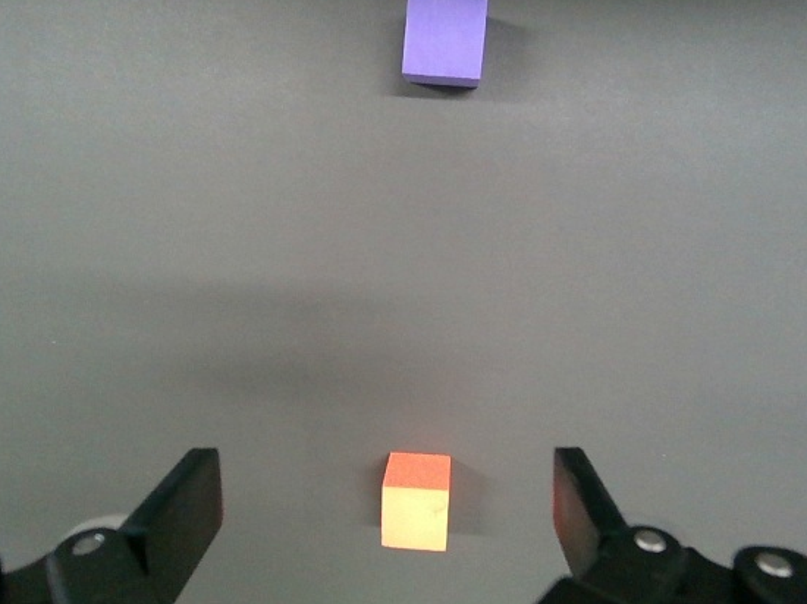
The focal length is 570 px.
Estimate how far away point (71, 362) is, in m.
0.578
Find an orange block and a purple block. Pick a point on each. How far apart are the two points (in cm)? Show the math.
Orange block: pixel (414, 518), depth ≈ 51.6 cm
Purple block: pixel (443, 44), depth ≈ 43.8 cm
Difference in the image plane ≈ 40.2 cm
Depth difference = 51.6 − 43.8 = 7.8 cm
Distance = √(difference in the image plane² + depth difference²) = √(40.2² + 7.8²) = 40.9 cm
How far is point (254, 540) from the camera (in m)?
0.600
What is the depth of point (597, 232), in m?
0.511
